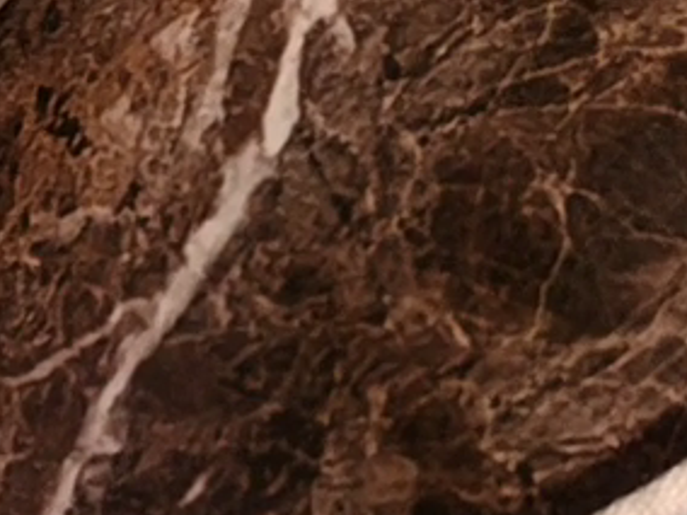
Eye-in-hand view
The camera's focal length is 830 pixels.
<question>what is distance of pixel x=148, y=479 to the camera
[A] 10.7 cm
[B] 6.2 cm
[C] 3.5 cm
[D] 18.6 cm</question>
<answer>A</answer>
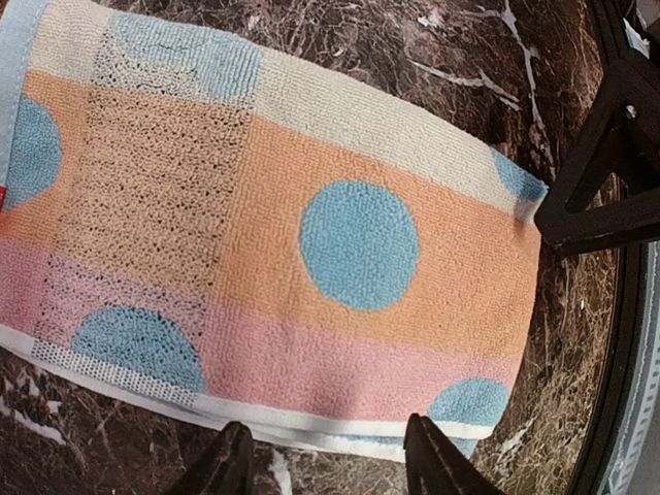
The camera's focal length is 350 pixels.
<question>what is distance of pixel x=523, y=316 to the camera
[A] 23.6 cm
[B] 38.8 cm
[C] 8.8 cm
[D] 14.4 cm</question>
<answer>D</answer>
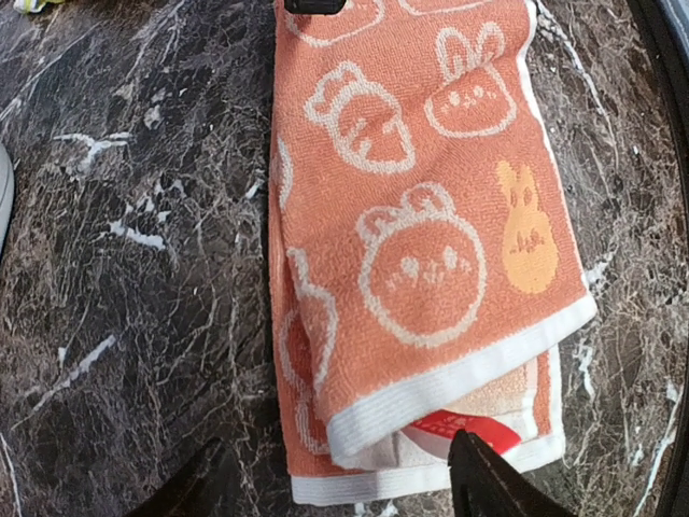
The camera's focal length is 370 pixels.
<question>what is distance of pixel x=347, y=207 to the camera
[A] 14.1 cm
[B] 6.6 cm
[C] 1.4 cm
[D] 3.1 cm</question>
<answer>A</answer>
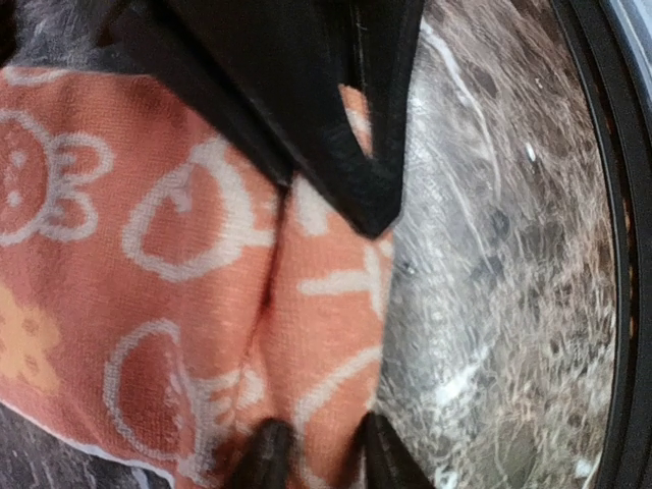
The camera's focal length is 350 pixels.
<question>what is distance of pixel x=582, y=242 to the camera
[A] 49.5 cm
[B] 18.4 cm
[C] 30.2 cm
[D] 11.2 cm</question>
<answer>D</answer>
